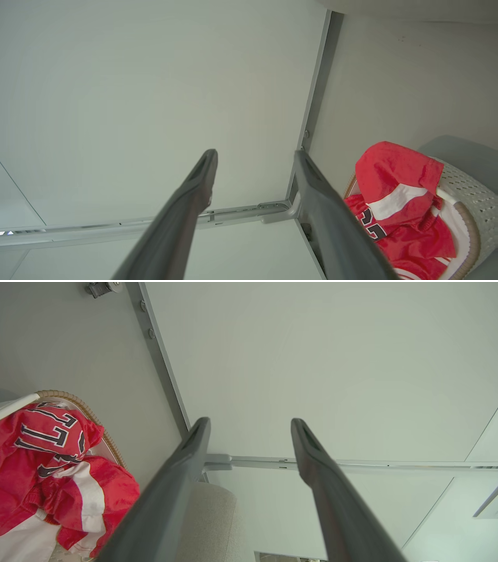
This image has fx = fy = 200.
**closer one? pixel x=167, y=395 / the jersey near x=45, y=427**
the jersey near x=45, y=427

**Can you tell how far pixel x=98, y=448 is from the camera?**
approximately 39.6cm

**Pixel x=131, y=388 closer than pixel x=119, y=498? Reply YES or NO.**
NO

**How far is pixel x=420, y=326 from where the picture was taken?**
approximately 51.7cm

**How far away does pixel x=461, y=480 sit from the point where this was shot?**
approximately 81.9cm

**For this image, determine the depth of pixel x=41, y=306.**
approximately 36.6cm

